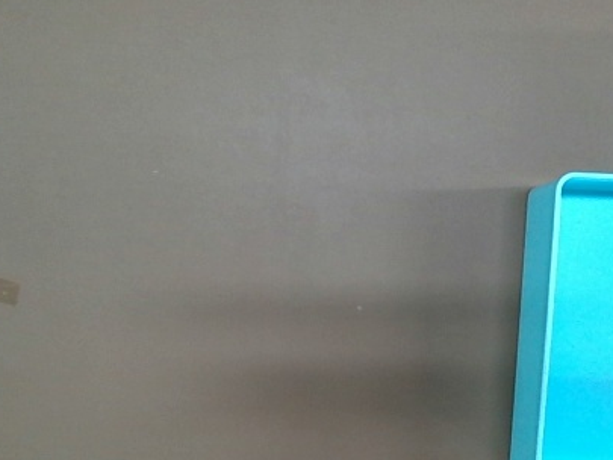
What is the Euclidean distance between pixel (31, 220) and pixel (50, 357) (cm)? -> about 14 centimeters
Tell me the distance from the camera to pixel (94, 111). Give it in cm. -> about 58 centimeters
Give me the depth of pixel (323, 202). Give it in cm. -> about 57 centimeters
Please compute the straight-line distance between pixel (371, 439) and pixel (185, 430). Give it in cm. -> about 19 centimeters
Depth reading at pixel (50, 357) (cm)? -> about 60 centimeters
I want to know how far pixel (323, 202) is from pixel (97, 247). Give it in cm. -> about 23 centimeters
